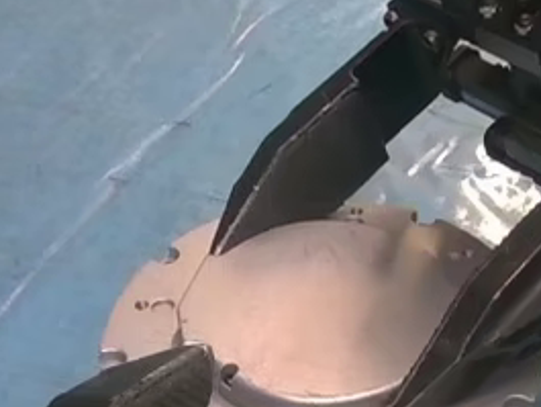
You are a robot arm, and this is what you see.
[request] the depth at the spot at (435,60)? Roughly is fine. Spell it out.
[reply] nineteen centimetres
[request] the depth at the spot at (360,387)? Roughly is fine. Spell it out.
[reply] fifteen centimetres
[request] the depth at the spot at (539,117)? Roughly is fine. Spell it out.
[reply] eighteen centimetres
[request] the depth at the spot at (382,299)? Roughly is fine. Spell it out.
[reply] sixteen centimetres
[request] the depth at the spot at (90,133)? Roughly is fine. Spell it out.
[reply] twenty-nine centimetres
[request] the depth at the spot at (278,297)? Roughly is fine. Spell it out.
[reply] seventeen centimetres
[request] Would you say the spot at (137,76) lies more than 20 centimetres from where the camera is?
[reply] yes
